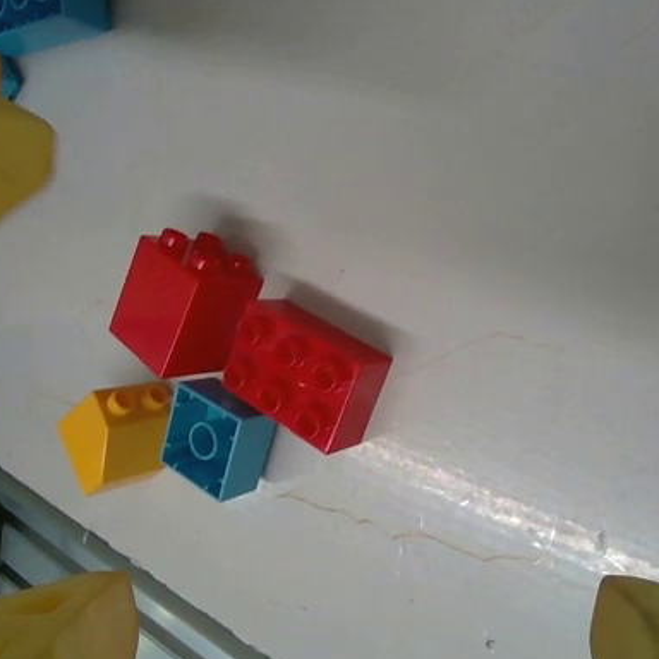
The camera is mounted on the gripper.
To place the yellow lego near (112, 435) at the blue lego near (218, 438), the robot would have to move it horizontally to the right in the image.
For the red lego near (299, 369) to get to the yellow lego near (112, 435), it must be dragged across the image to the left.
